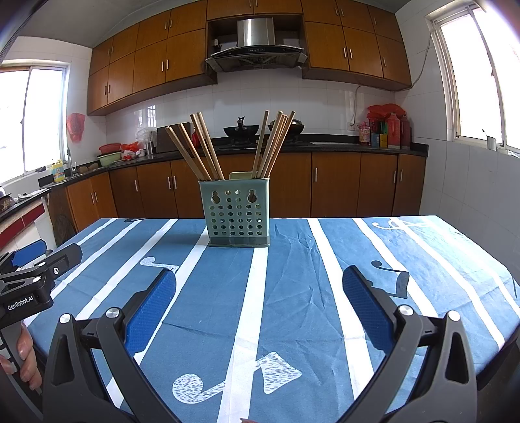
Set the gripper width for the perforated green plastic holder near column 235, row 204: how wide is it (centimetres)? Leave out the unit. 12.8
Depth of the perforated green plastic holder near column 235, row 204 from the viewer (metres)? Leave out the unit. 0.381
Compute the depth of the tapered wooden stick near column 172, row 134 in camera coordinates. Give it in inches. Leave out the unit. 11.8
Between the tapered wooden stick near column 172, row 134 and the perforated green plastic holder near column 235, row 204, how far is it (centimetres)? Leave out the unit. 17.5
